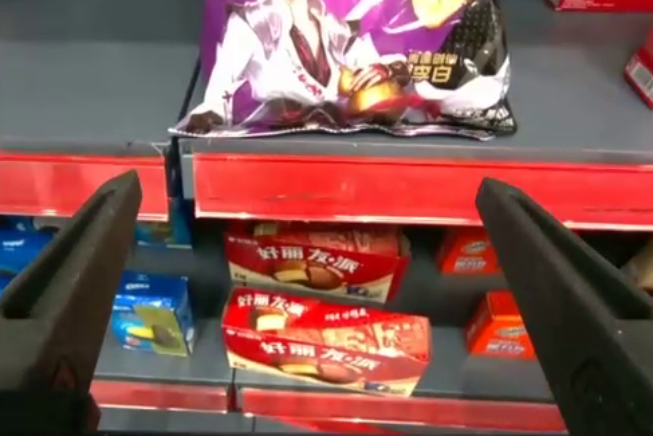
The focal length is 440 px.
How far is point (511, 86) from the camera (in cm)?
28.5
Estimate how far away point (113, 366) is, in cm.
55.5
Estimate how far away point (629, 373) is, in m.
0.067
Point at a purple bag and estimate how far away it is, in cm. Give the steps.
Position in the image: (355, 44)
Edge pixels: (201, 49), (504, 49)
Size in the image = 504 - 201 = 303 px
Real size: about 15.4 cm
Distance = focal length * real size / size in the image = 440 * 15.4 / 303 = 22.4 cm
